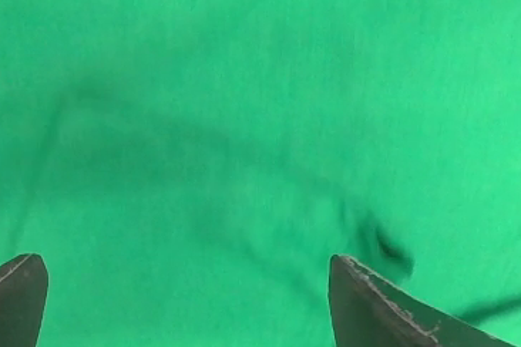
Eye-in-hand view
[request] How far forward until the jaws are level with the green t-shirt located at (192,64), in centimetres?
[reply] 9.2 centimetres.
